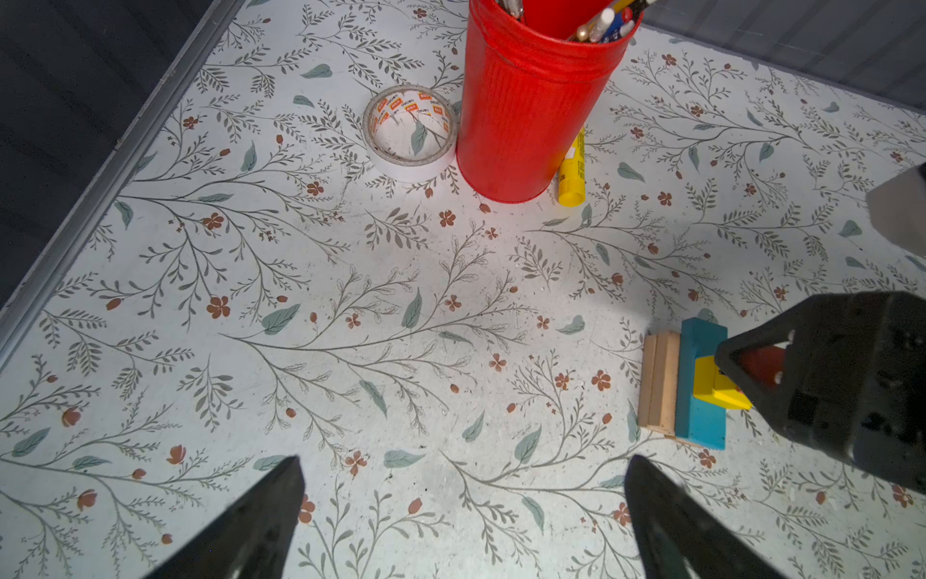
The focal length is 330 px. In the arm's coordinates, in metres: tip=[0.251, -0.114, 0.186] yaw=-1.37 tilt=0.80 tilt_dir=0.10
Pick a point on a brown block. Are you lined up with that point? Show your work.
Brown block: at (660, 360)
Going straight down, the gripper lands at: (437, 435)
Gap right in the image ≈ 0.185 m
Gap up in the image ≈ 0.053 m
Image right, in the arm's axes = (cos(yaw), sin(yaw)) = (cos(-1.37), sin(-1.37)) = (0.199, -0.980)
Image up, in the arm's axes = (-sin(yaw), cos(yaw)) = (0.980, 0.199)
Move = gap right * image right + gap up * image up = 0.185 * (0.199, -0.980) + 0.053 * (0.980, 0.199) = (0.089, -0.171) m
Goal = tip + move = (0.251, -0.114) + (0.089, -0.171) = (0.340, -0.285) m
Distance to move = sqrt(0.089^2 + (-0.171)^2) = 0.193 m
Lined up (within 0.02 m)? 0.193 >= 0.02, so no
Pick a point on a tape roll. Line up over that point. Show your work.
Tape roll: at (410, 117)
Going straight down, the gripper lands at: (437, 435)
Gap right in the image ≈ -0.034 m
Gap up in the image ≈ 0.294 m
Image right, in the arm's axes = (cos(yaw), sin(yaw)) = (cos(-1.37), sin(-1.37)) = (0.199, -0.980)
Image up, in the arm's axes = (-sin(yaw), cos(yaw)) = (0.980, 0.199)
Move = gap right * image right + gap up * image up = -0.034 * (0.199, -0.980) + 0.294 * (0.980, 0.199) = (0.281, 0.092) m
Goal = tip + move = (0.251, -0.114) + (0.281, 0.092) = (0.532, -0.022) m
Distance to move = sqrt(0.281^2 + 0.092^2) = 0.296 m
Lined up before moving (within 0.02 m)? 0.296 >= 0.02, so no
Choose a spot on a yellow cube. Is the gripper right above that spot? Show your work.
Yellow cube: at (715, 389)
Going straight down, the gripper lands at: (437, 435)
Gap right in the image ≈ 0.191 m
Gap up in the image ≈ 0.030 m
Image right, in the arm's axes = (cos(yaw), sin(yaw)) = (cos(-1.37), sin(-1.37)) = (0.199, -0.980)
Image up, in the arm's axes = (-sin(yaw), cos(yaw)) = (0.980, 0.199)
Move = gap right * image right + gap up * image up = 0.191 * (0.199, -0.980) + 0.030 * (0.980, 0.199) = (0.067, -0.181) m
Goal = tip + move = (0.251, -0.114) + (0.067, -0.181) = (0.318, -0.295) m
Distance to move = sqrt(0.067^2 + (-0.181)^2) = 0.193 m
Lined up (within 0.02 m)? 0.193 >= 0.02, so no
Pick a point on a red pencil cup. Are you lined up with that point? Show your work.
Red pencil cup: at (535, 79)
Going straight down, the gripper lands at: (437, 435)
Gap right in the image ≈ 0.053 m
Gap up in the image ≈ 0.202 m
Image right, in the arm's axes = (cos(yaw), sin(yaw)) = (cos(-1.37), sin(-1.37)) = (0.199, -0.980)
Image up, in the arm's axes = (-sin(yaw), cos(yaw)) = (0.980, 0.199)
Move = gap right * image right + gap up * image up = 0.053 * (0.199, -0.980) + 0.202 * (0.980, 0.199) = (0.209, -0.012) m
Goal = tip + move = (0.251, -0.114) + (0.209, -0.012) = (0.460, -0.126) m
Distance to move = sqrt(0.209^2 + (-0.012)^2) = 0.209 m
Lined up (within 0.02 m)? 0.209 >= 0.02, so no
